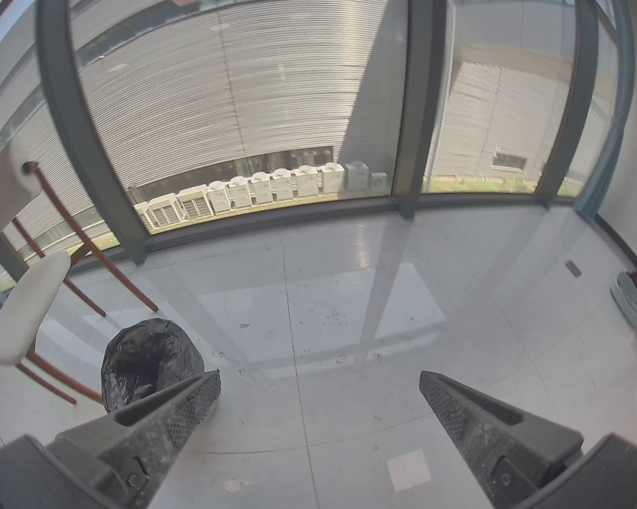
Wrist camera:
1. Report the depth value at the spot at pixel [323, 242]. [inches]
37.8
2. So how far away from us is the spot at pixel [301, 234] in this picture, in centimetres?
101.0
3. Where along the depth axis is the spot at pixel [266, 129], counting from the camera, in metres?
0.843
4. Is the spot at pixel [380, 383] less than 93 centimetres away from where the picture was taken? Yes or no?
yes
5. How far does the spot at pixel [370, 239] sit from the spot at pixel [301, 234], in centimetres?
32.4
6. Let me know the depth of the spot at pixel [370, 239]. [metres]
0.961
